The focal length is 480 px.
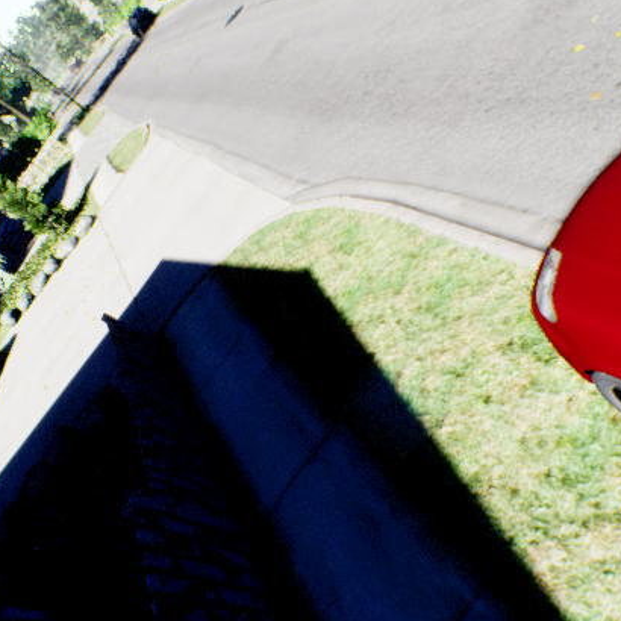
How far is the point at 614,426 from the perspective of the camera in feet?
9.32

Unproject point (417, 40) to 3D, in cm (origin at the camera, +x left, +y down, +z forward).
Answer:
(-161, -407, 712)

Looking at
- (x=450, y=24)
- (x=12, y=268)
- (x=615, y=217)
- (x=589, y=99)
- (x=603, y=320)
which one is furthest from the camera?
(x=12, y=268)

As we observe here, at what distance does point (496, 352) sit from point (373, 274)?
1.72 metres

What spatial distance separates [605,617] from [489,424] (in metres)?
1.20

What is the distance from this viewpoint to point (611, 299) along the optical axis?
2.21 meters

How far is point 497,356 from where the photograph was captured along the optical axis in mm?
3583

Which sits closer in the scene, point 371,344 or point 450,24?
point 371,344

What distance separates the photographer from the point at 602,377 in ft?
8.10

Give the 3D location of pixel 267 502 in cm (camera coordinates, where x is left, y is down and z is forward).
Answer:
(38, 173, 447)

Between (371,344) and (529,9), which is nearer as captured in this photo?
(371,344)

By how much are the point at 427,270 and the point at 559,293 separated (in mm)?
2036

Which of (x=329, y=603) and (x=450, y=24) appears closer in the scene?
(x=329, y=603)

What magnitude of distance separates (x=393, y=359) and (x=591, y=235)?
2.08 metres

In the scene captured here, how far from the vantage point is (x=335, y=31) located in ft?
31.9

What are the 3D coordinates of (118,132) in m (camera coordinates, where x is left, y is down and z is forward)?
(8.83, -8.27, 22.41)

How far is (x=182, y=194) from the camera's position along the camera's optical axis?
35.9 feet

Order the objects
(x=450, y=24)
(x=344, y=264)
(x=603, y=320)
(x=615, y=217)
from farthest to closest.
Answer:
1. (x=450, y=24)
2. (x=344, y=264)
3. (x=615, y=217)
4. (x=603, y=320)

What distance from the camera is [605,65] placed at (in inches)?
173

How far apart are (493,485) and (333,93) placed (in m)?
7.07

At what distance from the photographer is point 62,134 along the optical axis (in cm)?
4480

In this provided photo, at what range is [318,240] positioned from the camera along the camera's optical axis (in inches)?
238

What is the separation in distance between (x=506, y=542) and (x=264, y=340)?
3.49 metres
